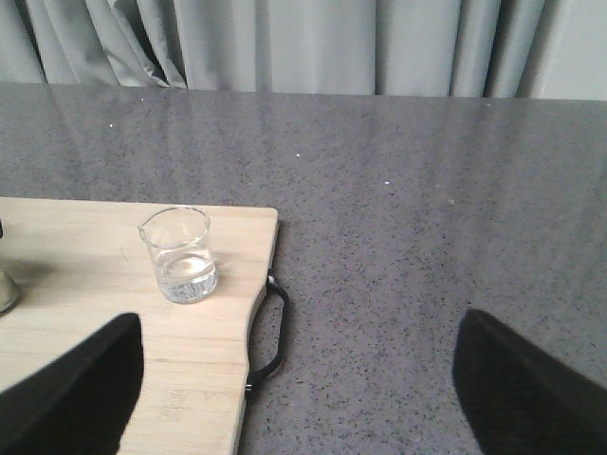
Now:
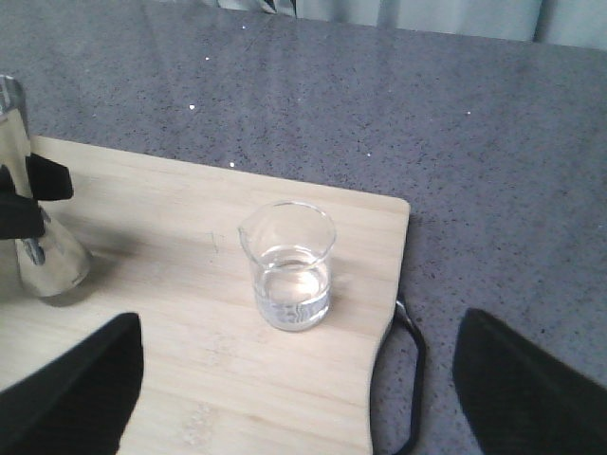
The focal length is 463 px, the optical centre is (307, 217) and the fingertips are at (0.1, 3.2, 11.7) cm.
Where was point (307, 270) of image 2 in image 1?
[195, 257]
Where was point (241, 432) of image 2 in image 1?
[151, 370]
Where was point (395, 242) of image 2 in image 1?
[266, 236]
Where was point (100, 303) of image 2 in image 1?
[29, 308]
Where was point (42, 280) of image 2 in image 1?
out of view
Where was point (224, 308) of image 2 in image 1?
[134, 296]
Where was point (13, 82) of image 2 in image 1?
out of view
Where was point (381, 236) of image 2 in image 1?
[256, 234]
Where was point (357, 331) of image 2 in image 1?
[237, 296]
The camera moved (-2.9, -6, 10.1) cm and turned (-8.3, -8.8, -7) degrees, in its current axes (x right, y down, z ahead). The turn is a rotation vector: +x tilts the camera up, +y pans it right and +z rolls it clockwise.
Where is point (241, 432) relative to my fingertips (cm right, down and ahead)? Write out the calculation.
Same point in image 1: (151, 370)
Lens distortion: small
Corrected for the turn = (151, 370) rotated by (8.3, 8.8, 7) degrees = (218, 280)
Shift in y = 280 - 432 = -152 px
Pixels from centre = 280 - 217 = 63 px
Depth = (focal length * move down - pixels from centre * move ahead) / shift = (463 * (-6) - 63 * 10.1) / (-152) = (-2778 - 636.3) / (-152) = -3414.3 / (-152) = 22.5 cm
Right of the camera = (x - centre x) * depth / focal length = (241 - 307) * 22.5 / 463 = -3.2 cm
Down from the camera = (y - centre y) * depth / focal length = (432 - 217) * 22.5 / 463 = 10.4 cm
From the fingertips = (right, down, depth) - fingertips = (-3.2, 10.4, 22.5) - (0.1, 3.2, 11.7) = (-3.3, 7.2, 10.8) cm
If I closed now, would that point be between the fingertips? no
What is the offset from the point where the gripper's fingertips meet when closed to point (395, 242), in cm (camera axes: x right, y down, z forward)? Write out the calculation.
Same point in image 1: (266, 236)
Lens distortion: small
Corrected for the turn = (266, 236) rotated by (8.3, 8.8, 7) degrees = (339, 168)
Shift in y = 168 - 242 = -74 px
Pixels from centre = 168 - 217 = -49 px
Depth = (focal length * move down - pixels from centre * move ahead) / shift = (463 * (-6) - (-49) * 10.1) / (-74) = (-2778 - (-494.9)) / (-74) = -2283.1 / (-74) = 30.9 cm
Right of the camera = (x - centre x) * depth / focal length = (395 - 307) * 30.9 / 463 = 5.9 cm
Down from the camera = (y - centre y) * depth / focal length = (242 - 217) * 30.9 / 463 = 1.7 cm
From the fingertips = (right, down, depth) - fingertips = (5.9, 1.7, 30.9) - (0.1, 3.2, 11.7) = (5.8, -1.5, 19.2) cm
If I closed now, would that point be between the fingertips? no
